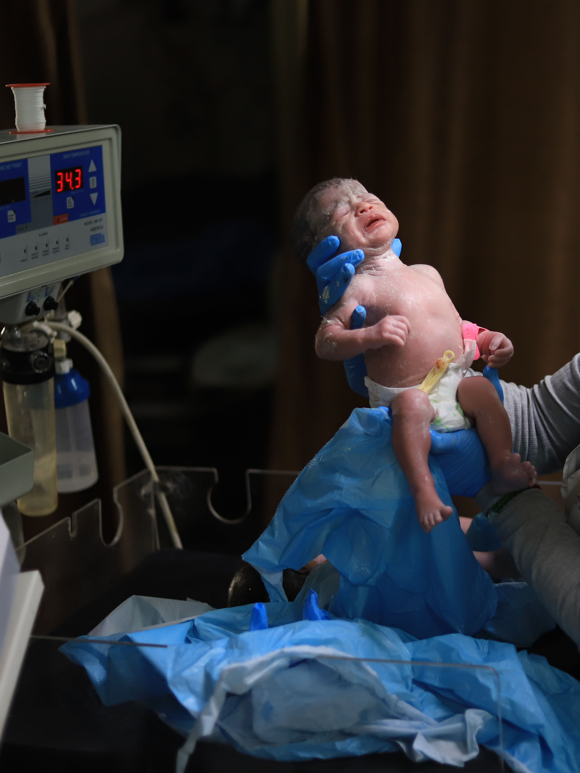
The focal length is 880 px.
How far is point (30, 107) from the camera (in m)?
1.314
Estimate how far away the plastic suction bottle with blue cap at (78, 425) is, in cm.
185.6
